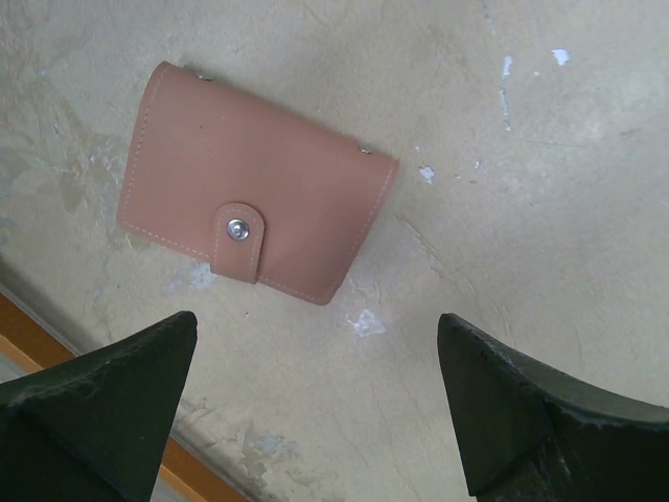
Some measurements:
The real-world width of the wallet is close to 0.104 meters.
